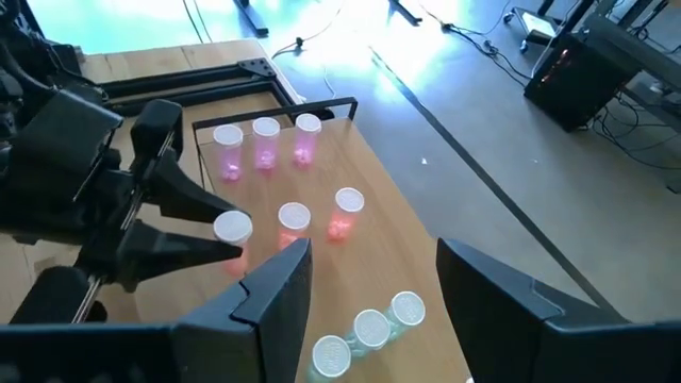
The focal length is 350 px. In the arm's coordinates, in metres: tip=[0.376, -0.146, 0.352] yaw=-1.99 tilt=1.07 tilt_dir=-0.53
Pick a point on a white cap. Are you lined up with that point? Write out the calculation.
White cap: pixel (332, 355)
Spot straight below the gripper: (317, 366)
Error right in the image ≈ 0.009 m
Error up in the image ≈ 0.007 m
Image right, in the arm's axes = (cos(yaw), sin(yaw)) = (cos(-1.99), sin(-1.99)) = (-0.407, -0.913)
Image up, in the arm's axes = (-sin(yaw), cos(yaw)) = (0.913, -0.407)
Move = error right × image right + error up × image up = 0.009 × (-0.407, -0.913) + 0.007 × (0.913, -0.407) = (0.003, -0.011) m
New position = tip + move = (0.376, -0.146) + (0.003, -0.011) = (0.379, -0.157) m
Distance to move = √(0.003² + (-0.011)²) = 0.011 m
Lined up (within 0.02 m)? 0.011 < 0.02, so yes
